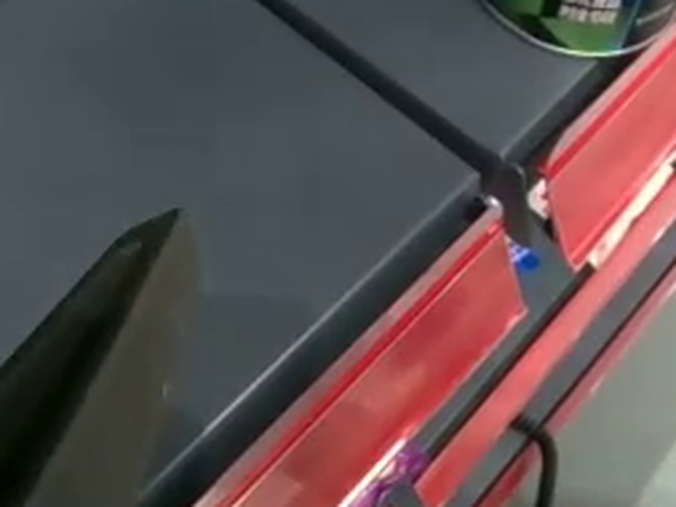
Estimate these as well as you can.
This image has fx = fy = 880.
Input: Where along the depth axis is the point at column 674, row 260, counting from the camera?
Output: ~123.0 cm
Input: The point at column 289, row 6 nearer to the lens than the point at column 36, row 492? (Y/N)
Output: N
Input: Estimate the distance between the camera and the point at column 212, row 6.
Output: ~26.7 cm
